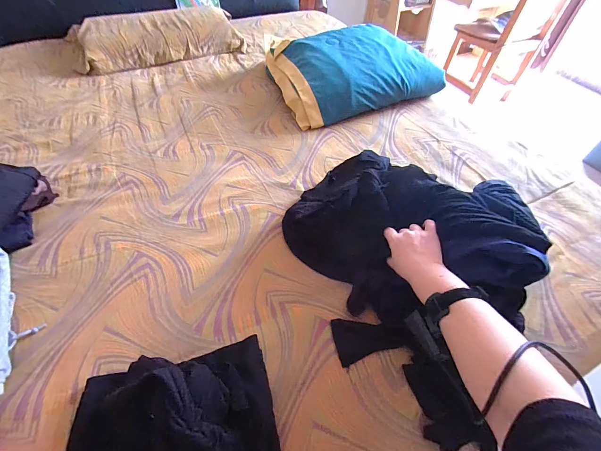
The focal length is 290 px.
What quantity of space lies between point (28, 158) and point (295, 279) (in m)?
0.866

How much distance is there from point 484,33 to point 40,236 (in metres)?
2.455

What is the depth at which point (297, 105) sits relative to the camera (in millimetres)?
958

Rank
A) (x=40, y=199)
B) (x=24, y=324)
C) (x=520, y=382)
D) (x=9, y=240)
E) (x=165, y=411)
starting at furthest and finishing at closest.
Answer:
(x=40, y=199) > (x=9, y=240) > (x=24, y=324) > (x=165, y=411) > (x=520, y=382)

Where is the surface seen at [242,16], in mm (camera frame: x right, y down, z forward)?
(-319, -1151, 1587)

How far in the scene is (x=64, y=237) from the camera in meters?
0.660

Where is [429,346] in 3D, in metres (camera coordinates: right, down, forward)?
(0.182, 0.171, 0.406)

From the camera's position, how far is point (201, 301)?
0.572 metres

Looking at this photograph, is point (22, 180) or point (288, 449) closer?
point (288, 449)

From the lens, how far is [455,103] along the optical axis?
2082mm

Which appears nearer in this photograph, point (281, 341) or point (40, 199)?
point (281, 341)

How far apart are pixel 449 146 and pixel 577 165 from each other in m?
1.467

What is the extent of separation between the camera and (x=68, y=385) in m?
0.474

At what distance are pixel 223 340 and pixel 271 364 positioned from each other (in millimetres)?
101

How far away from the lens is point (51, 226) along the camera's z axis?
673 millimetres

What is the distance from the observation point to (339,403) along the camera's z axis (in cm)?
47.4

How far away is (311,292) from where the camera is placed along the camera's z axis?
0.594 metres

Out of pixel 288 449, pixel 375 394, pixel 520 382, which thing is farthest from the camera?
pixel 375 394

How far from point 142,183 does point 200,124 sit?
1.037 ft

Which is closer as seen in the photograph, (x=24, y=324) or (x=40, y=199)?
(x=24, y=324)

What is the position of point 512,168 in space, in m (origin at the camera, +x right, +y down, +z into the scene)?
(0.621, -0.167, 0.845)

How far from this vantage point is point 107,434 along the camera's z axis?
0.400m

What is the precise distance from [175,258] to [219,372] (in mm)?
284
